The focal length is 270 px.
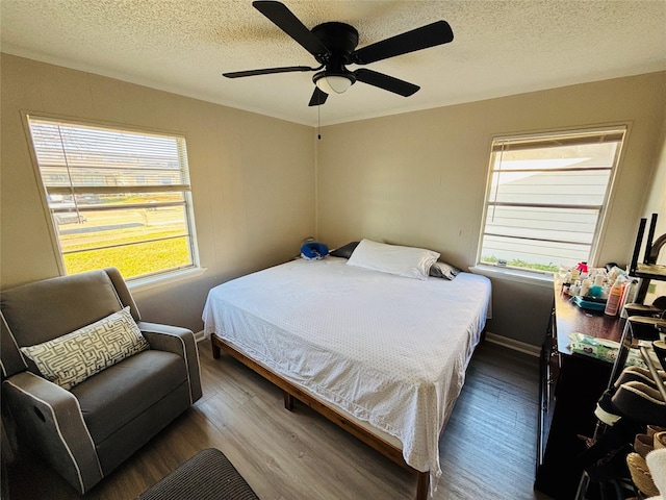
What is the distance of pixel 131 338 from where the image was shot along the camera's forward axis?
1828mm

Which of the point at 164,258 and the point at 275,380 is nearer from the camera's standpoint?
the point at 275,380

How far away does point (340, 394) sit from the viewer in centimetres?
157

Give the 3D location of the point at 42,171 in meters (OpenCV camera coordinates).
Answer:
(-1.99, -0.54, 1.83)

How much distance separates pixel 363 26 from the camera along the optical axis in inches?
56.8

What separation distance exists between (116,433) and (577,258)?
359 centimetres

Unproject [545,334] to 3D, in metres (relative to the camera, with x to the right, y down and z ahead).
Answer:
(1.95, 0.78, 2.46)

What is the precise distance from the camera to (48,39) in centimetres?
155

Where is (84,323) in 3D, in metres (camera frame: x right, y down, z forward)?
(-1.66, 0.49, 1.79)

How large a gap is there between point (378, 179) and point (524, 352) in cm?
237

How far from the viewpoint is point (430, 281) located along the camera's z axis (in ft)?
8.54

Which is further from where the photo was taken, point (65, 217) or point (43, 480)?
point (65, 217)

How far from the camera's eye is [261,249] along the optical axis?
11.0 feet

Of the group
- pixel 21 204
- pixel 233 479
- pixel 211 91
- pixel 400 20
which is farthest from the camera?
pixel 211 91

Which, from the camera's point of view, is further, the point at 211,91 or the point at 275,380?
the point at 211,91

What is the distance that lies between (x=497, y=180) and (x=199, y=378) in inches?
121

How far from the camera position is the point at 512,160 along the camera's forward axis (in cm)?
251

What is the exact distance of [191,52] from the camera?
1.74 meters

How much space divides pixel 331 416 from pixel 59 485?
151 centimetres

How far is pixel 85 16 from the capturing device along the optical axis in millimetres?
1352

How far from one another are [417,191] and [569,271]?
1526mm

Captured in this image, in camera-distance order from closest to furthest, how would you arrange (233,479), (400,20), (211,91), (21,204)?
1. (233,479)
2. (400,20)
3. (21,204)
4. (211,91)

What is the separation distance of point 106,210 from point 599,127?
12.9ft
